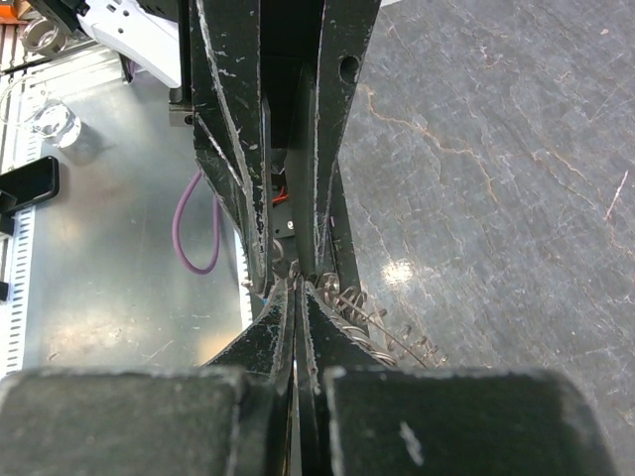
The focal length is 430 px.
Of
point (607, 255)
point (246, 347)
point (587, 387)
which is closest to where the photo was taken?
point (246, 347)

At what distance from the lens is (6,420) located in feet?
0.100

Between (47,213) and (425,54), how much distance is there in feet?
2.070

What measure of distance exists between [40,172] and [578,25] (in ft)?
2.719

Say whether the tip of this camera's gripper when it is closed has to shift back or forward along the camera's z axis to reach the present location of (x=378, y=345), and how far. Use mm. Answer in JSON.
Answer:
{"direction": "forward", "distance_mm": 356}

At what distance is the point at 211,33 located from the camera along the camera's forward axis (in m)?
0.133

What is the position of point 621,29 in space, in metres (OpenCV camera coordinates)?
(0.395, -0.272, 0.568)

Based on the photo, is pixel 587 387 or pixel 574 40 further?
pixel 574 40

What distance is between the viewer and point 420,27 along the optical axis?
24.96 inches

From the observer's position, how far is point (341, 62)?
0.148 metres

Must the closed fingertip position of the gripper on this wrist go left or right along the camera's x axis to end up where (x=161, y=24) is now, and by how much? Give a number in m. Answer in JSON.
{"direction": "left", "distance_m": 0.155}

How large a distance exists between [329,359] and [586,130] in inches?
22.96

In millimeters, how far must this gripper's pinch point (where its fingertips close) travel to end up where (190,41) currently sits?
109

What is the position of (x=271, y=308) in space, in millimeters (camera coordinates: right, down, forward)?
(-12, 19, 114)

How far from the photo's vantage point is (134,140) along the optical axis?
0.674 m

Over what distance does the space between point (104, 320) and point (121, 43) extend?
36.6cm

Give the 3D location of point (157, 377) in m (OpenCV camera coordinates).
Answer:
(-0.013, 0.011, 0.033)

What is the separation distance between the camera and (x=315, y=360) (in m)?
0.080

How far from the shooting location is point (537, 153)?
54.0 centimetres

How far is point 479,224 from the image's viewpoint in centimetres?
52.7

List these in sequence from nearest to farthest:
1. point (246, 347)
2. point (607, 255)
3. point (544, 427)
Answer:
point (544, 427), point (246, 347), point (607, 255)

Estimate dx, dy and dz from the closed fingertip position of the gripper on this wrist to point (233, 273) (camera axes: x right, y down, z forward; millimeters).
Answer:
(-105, 29, 420)

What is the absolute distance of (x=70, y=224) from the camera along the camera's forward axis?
2.128ft

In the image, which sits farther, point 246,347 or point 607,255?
point 607,255

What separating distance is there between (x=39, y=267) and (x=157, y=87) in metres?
0.342

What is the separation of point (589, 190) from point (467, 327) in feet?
0.717

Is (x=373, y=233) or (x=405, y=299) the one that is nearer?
(x=405, y=299)
